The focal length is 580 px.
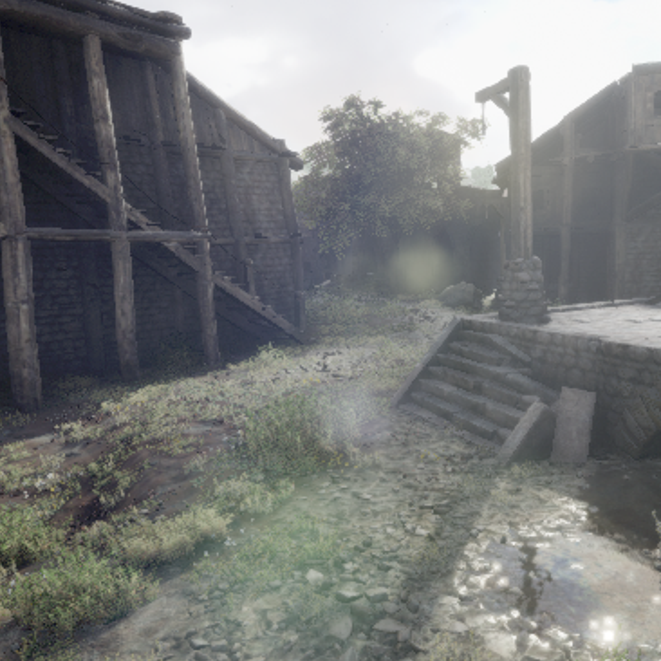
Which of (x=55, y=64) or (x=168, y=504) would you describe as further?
(x=55, y=64)

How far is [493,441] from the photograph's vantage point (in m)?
8.66

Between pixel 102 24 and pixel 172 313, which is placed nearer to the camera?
pixel 102 24

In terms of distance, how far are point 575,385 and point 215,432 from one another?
242 inches

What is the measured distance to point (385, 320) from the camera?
22562 mm

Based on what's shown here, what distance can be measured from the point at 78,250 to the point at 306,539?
13.1m

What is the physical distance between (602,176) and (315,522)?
25.0 meters

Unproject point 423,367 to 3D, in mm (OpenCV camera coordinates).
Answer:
(1895, 746, 11365)

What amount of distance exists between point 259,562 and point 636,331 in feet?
23.1

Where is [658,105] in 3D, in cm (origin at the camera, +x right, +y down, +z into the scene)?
(1477, -1009, 2454)

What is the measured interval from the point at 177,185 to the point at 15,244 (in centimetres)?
618

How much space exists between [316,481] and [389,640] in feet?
11.3

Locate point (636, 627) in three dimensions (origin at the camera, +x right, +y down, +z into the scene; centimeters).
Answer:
(241, 234, 429)

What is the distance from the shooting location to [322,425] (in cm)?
900

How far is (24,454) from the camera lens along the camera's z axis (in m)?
11.2

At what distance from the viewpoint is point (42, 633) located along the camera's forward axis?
520 centimetres

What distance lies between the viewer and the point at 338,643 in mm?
4525

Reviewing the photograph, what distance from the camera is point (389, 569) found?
548 cm

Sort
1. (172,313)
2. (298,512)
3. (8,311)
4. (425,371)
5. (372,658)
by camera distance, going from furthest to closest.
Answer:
(172,313)
(8,311)
(425,371)
(298,512)
(372,658)

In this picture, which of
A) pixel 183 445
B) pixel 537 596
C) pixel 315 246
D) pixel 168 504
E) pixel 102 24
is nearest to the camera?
pixel 537 596

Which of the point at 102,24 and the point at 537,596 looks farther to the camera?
the point at 102,24

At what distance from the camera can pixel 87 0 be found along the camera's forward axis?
1440 centimetres

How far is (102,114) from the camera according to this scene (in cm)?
1487
